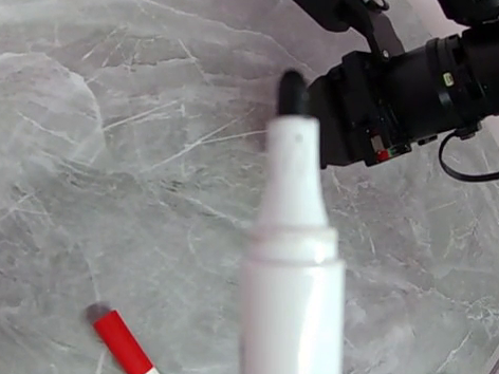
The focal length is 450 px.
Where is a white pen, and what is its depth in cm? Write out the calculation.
Pixel: (293, 273)
Opposite edges: (242, 304), (343, 306)
Apparent span = √((343 - 242)² + (306 - 304)²) = 101 px
Real span ≈ 1.3 cm
Distance = focal length × real span / apparent span = 450 × 1.3 / 101 = 5.8 cm
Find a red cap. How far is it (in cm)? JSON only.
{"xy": [111, 326], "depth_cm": 21.9}
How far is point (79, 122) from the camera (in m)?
0.259
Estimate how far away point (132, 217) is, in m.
0.261
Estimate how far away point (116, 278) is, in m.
0.244
